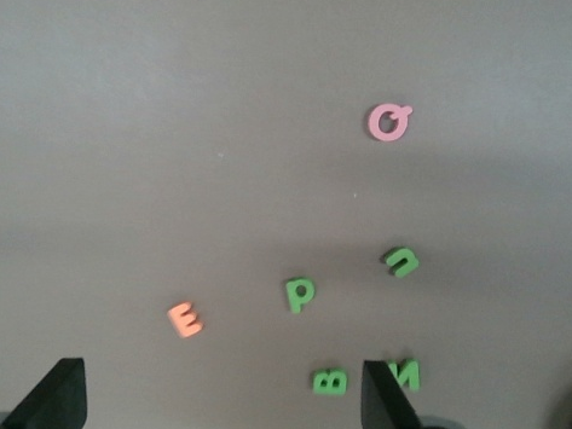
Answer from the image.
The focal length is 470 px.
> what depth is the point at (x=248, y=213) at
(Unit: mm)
432 mm.
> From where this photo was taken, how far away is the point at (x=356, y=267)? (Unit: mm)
447 mm.
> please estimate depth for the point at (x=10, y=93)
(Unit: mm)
402 mm.
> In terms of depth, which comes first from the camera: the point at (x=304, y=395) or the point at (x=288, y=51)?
The point at (x=288, y=51).
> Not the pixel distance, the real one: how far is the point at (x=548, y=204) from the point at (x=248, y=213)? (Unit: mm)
273 mm.
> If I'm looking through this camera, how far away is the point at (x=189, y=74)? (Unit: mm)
405 mm.
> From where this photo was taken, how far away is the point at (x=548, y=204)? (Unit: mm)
440 mm.
